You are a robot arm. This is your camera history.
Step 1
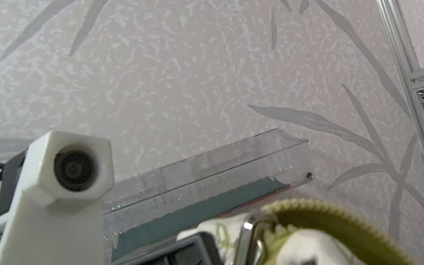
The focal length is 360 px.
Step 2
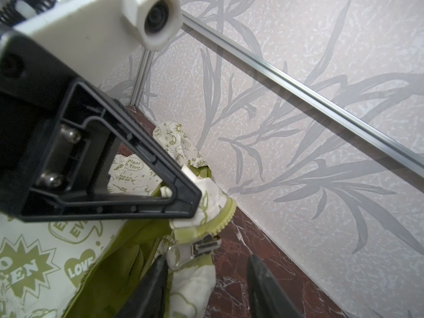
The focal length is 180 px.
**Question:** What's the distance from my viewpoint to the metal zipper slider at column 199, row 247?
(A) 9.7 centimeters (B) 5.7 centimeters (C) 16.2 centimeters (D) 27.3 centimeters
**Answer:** A

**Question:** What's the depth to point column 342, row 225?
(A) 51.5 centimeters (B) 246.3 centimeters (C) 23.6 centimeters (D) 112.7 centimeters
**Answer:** A

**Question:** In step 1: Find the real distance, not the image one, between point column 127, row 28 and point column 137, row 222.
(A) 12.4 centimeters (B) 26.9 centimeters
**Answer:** B

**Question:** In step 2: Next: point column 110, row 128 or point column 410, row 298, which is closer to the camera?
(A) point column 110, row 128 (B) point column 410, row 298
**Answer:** A

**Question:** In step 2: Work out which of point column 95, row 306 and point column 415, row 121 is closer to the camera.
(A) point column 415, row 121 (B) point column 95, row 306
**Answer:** B

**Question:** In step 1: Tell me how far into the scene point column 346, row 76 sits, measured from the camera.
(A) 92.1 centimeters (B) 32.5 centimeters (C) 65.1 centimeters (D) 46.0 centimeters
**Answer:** C

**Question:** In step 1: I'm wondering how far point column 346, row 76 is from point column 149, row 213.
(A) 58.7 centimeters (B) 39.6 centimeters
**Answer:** B

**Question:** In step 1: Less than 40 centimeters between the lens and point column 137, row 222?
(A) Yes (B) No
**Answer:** B

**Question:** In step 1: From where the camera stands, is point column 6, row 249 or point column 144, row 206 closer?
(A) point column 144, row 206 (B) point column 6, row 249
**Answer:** B

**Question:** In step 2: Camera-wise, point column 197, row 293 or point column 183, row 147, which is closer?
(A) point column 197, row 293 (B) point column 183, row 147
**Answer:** A

